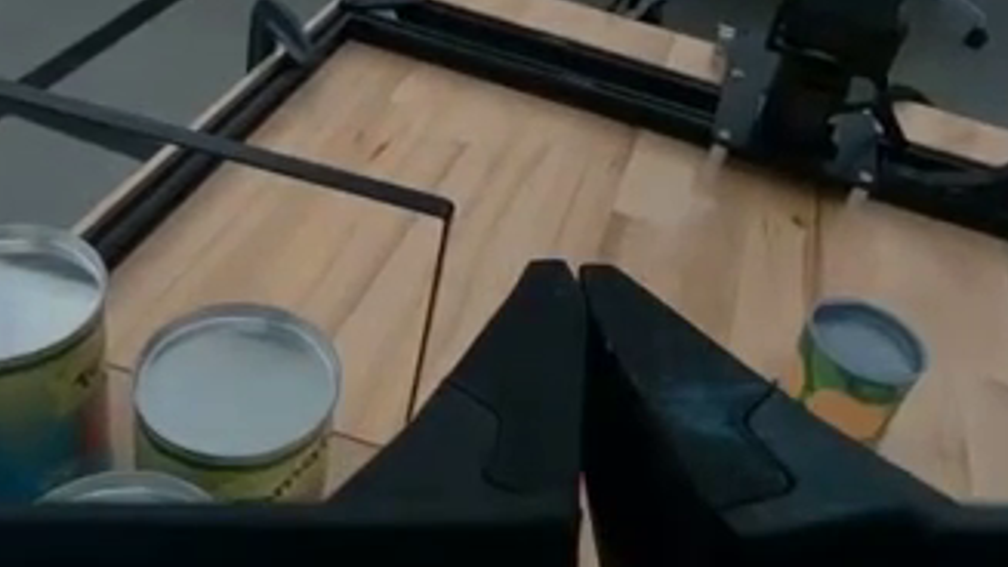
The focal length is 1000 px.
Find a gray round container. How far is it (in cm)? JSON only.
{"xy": [235, 389], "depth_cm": 32.6}
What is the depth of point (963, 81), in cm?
287.2
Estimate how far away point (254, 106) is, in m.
0.70
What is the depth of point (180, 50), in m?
2.43
